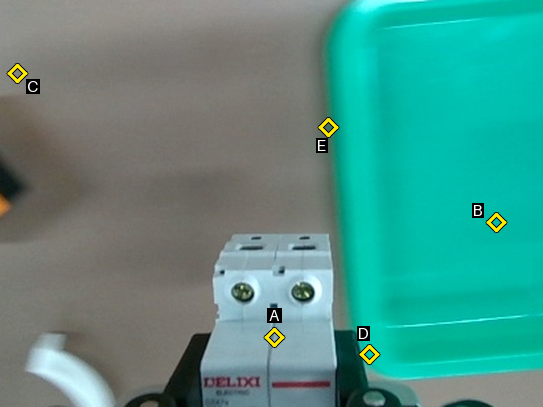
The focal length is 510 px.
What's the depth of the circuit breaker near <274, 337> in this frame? ~14.6 cm.
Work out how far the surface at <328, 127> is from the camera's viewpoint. ~32.8 cm.
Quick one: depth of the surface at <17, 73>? ~32.8 cm.
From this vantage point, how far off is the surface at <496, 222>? ~34.5 cm.
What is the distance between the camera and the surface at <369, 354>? ~36.0 cm.
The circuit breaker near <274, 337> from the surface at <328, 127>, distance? ~20.5 cm.
